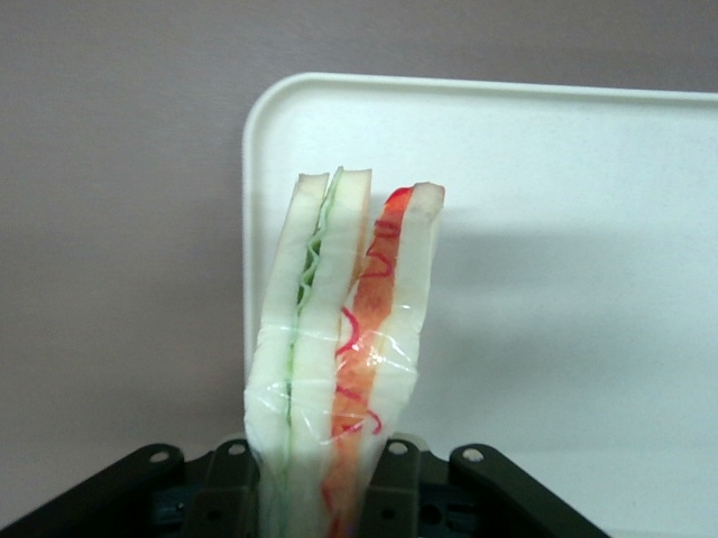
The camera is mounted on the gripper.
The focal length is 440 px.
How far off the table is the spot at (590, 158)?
It's 0.0 cm up.

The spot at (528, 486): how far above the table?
It's 15.0 cm up.

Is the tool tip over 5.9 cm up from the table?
yes

